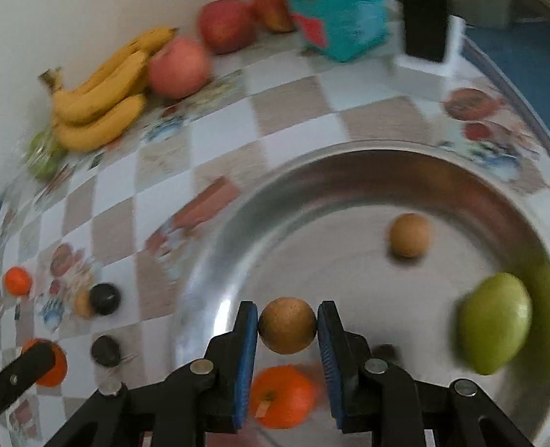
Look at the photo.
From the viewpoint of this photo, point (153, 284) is 23 cm away.
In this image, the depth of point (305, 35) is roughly 27 cm.
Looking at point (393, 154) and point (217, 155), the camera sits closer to point (393, 154).
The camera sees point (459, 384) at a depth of 6 cm.
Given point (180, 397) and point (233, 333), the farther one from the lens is point (233, 333).
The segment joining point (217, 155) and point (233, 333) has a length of 19 cm.
